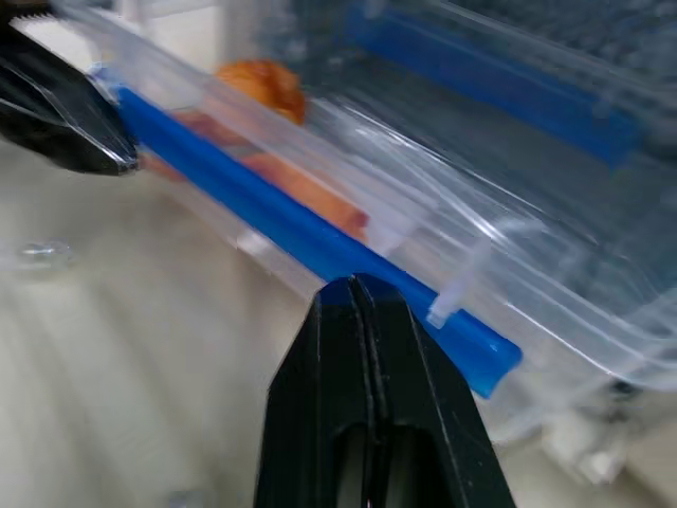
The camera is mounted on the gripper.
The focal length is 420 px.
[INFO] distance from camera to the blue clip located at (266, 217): 0.13 metres
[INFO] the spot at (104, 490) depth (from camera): 0.15 metres
